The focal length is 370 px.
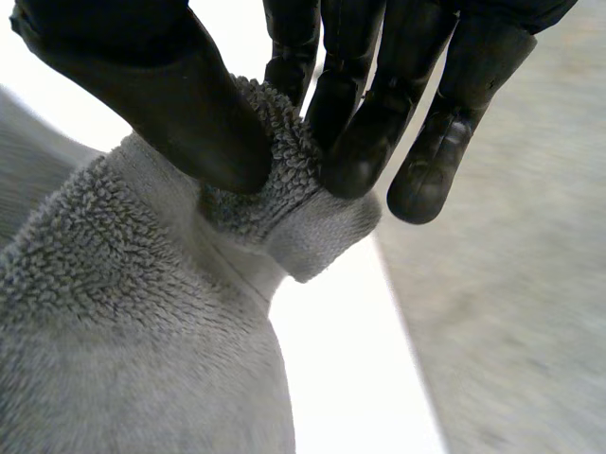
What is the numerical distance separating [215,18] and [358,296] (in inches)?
18.38

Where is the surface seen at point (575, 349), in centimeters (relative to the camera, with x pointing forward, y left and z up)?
(49.4, -36.9, -16.8)

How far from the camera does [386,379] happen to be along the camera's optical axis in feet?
1.649

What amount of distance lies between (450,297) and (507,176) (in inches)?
8.47

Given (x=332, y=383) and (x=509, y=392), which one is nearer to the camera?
(x=332, y=383)

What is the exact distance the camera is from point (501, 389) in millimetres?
531

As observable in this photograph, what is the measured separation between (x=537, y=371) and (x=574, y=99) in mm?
408

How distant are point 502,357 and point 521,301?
3.39 inches

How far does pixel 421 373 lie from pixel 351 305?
0.197 metres

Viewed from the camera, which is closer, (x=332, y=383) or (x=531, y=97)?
(x=332, y=383)

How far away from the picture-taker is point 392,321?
0.601 meters

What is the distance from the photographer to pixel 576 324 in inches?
19.67

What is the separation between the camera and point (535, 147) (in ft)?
1.903

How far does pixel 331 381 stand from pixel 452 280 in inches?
12.00

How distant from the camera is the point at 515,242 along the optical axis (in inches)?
22.26

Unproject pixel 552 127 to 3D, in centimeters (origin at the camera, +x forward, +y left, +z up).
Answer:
(57.3, -39.2, 15.0)

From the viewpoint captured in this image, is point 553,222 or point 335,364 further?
point 553,222

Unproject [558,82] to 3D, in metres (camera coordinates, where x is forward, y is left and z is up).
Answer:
(0.583, -0.408, 0.223)

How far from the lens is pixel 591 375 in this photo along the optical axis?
47.9cm

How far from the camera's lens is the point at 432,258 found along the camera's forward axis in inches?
24.83

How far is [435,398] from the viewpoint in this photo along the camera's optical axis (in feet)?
1.890
